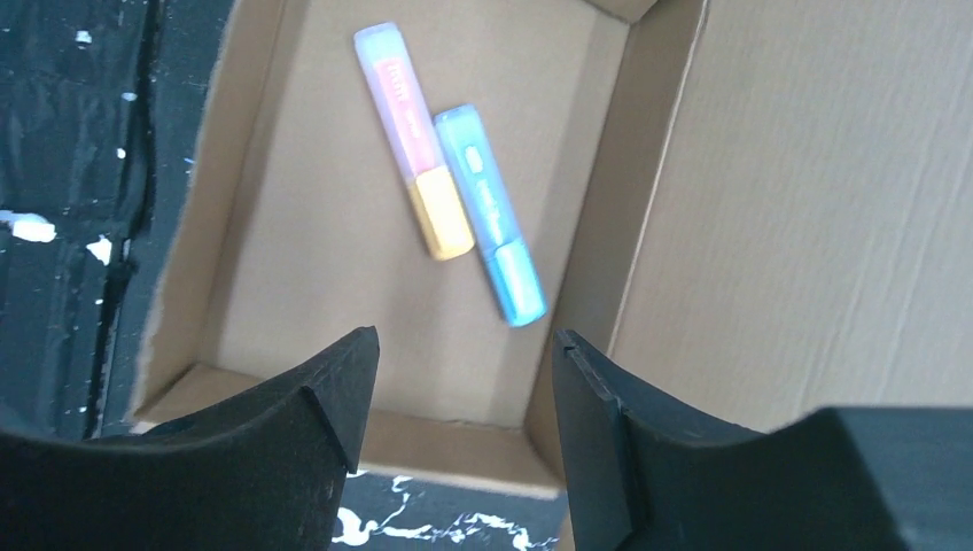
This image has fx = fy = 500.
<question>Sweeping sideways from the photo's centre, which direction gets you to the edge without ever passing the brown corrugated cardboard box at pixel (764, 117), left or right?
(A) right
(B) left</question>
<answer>(B) left</answer>
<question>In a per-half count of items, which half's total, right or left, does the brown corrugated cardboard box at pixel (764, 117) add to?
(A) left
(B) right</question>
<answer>(B) right</answer>
